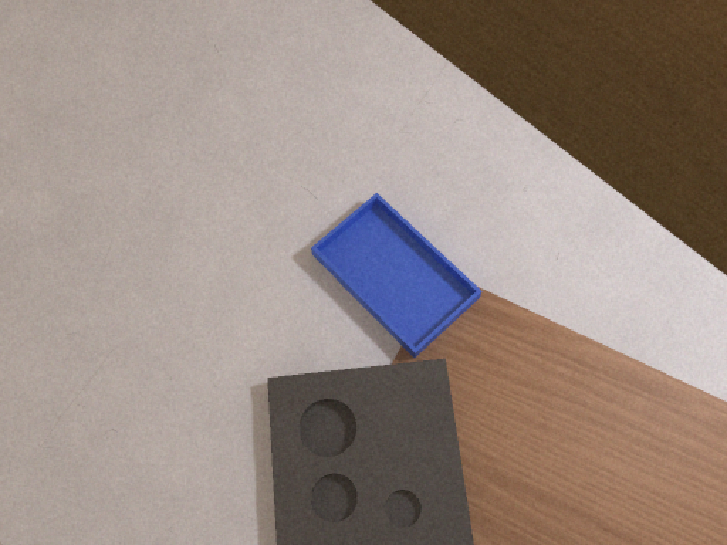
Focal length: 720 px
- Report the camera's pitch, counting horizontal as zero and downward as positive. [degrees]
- ~68°.
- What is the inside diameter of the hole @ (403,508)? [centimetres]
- ~2.4 centimeters.
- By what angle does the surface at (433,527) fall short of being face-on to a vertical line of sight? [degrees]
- ~0°.
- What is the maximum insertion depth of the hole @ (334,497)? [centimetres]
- ~0.7 centimeters.
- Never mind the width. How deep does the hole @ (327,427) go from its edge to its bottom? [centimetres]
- ~0.9 centimeters.
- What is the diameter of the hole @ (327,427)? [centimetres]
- ~4.0 centimeters.
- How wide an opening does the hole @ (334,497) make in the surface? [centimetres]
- ~3.1 centimeters.
